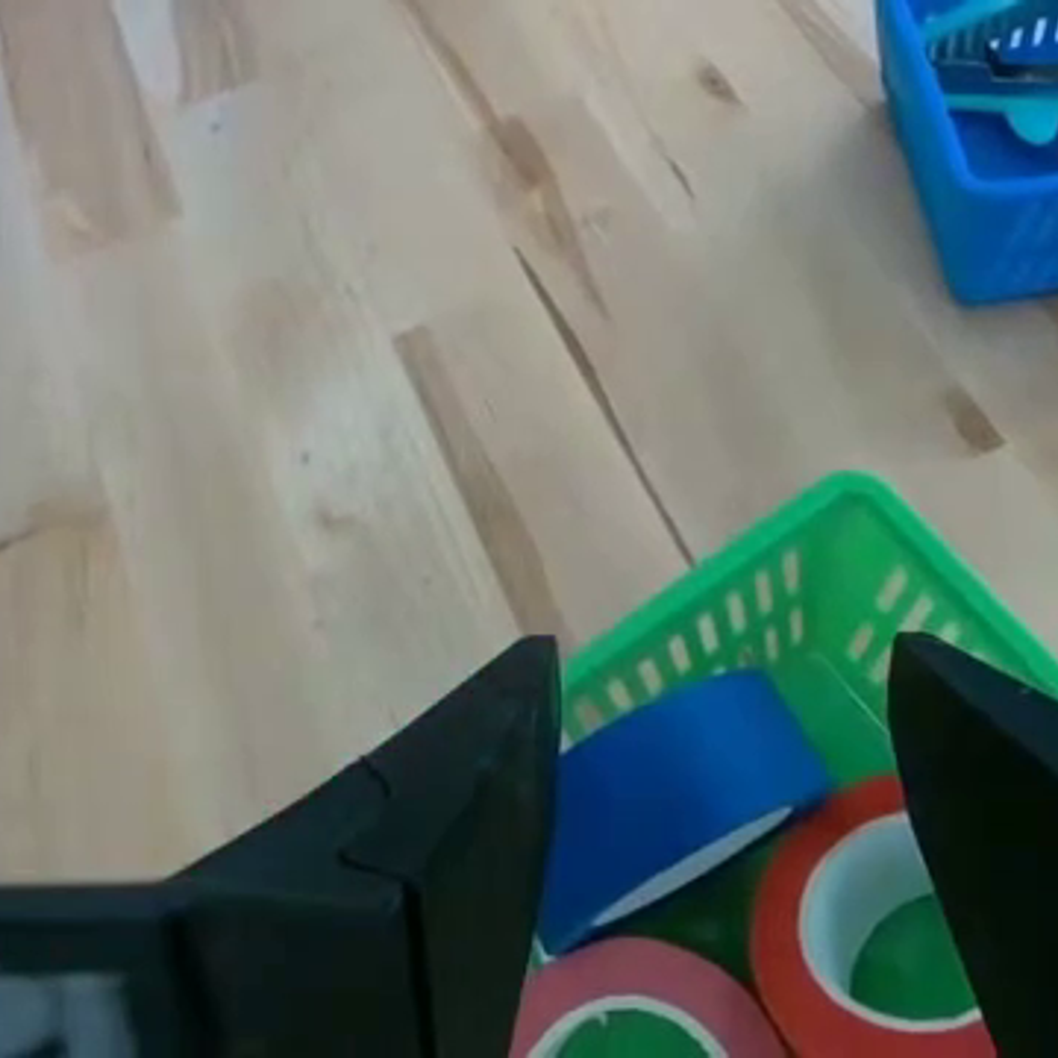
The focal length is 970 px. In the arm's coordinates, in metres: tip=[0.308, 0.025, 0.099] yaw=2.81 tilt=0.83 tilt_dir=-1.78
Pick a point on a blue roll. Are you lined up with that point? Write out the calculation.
Blue roll: at (677, 768)
Going straight down, the gripper lands at: (766, 785)
Error right in the picture ≈ -0.015 m
Error up in the picture ≈ 0.002 m
Picture right, in the arm's axes = (cos(yaw), sin(yaw)) = (cos(2.81), sin(2.81)) = (-0.946, 0.326)
Picture up, in the arm's axes = (-sin(yaw), cos(yaw)) = (-0.326, -0.946)
Move = error right × picture right + error up × picture up = -0.015 × (-0.946, 0.326) + 0.002 × (-0.326, -0.946) = (0.014, -0.007) m
Target = tip + move = (0.308, 0.025) + (0.014, -0.007) = (0.322, 0.018) m
Distance to move = √(0.014² + (-0.007)²) = 0.016 m
Lined up (within 0.02 m)? 0.016 < 0.02, so yes
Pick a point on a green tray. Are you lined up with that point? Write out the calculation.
Green tray: at (824, 559)
Going straight down, the gripper lands at: (766, 785)
Error right in the picture ≈ 0.013 m
Error up in the picture ≈ 0.047 m
Picture right, in the arm's axes = (cos(yaw), sin(yaw)) = (cos(2.81), sin(2.81)) = (-0.946, 0.326)
Picture up, in the arm's axes = (-sin(yaw), cos(yaw)) = (-0.326, -0.946)
Move = error right × picture right + error up × picture up = 0.013 × (-0.946, 0.326) + 0.047 × (-0.326, -0.946) = (-0.028, -0.040) m
Target = tip + move = (0.308, 0.025) + (-0.028, -0.040) = (0.280, -0.015) m
Distance to move = √((-0.028)² + (-0.040)²) = 0.049 m
Lined up (within 0.02 m)? 0.049 ≥ 0.02, so no
